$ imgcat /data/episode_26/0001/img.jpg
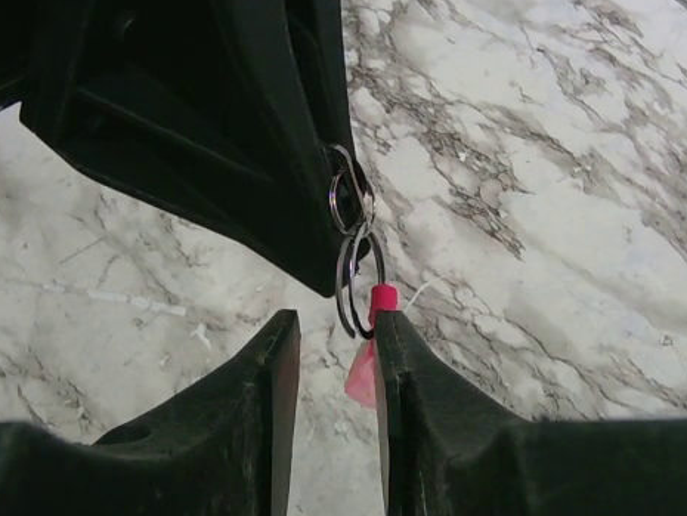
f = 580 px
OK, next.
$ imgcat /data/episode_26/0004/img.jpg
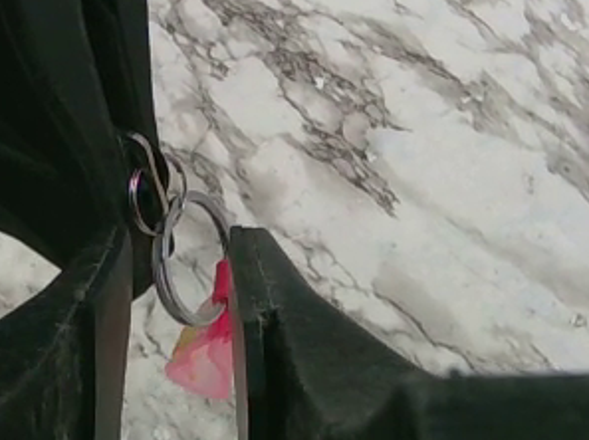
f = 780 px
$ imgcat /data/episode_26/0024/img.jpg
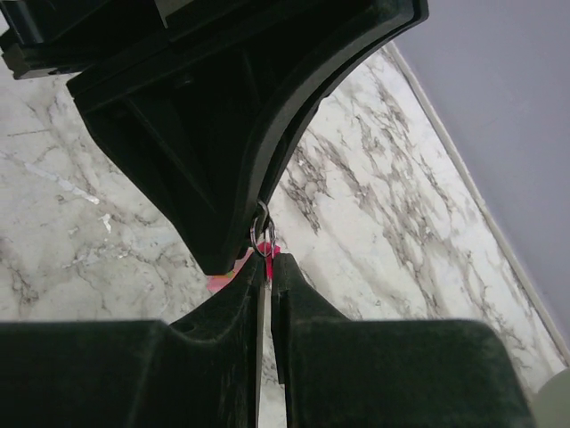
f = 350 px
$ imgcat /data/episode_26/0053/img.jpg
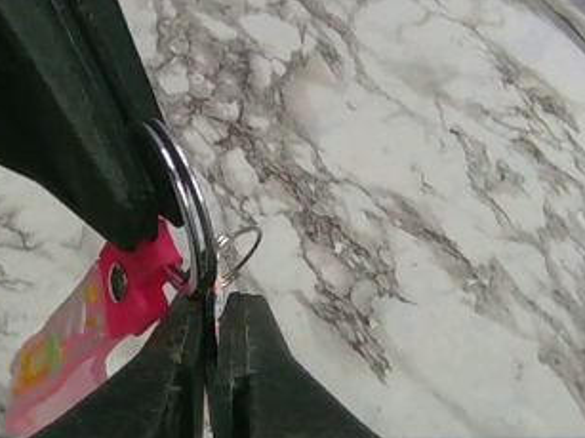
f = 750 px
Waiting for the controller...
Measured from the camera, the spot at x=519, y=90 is 60 centimeters away.
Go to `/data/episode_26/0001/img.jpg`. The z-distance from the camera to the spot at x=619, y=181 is 42 centimeters.
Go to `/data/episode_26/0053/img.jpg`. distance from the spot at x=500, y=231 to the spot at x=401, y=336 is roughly 11 centimeters
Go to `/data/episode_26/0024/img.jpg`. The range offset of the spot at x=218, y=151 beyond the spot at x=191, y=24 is 4 centimeters.
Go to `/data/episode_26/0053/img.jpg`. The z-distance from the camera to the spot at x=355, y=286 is 46 centimeters.
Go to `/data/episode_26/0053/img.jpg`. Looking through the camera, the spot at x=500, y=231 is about 51 centimeters away.
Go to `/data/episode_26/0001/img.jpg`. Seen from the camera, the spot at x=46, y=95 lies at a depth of 12 centimeters.
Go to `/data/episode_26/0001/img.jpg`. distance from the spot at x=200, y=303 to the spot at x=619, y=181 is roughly 31 centimeters
